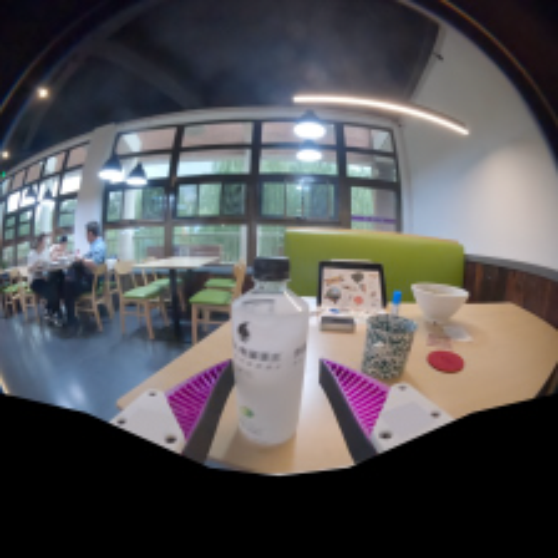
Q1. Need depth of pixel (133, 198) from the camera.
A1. Around 2959 mm.

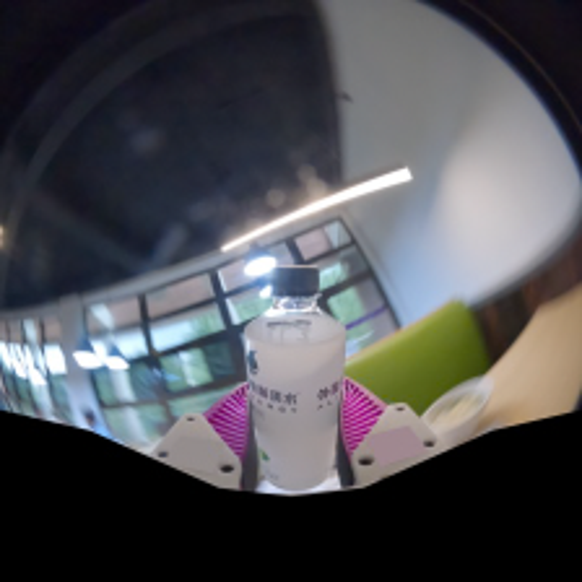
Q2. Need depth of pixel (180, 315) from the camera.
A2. Around 3247 mm.

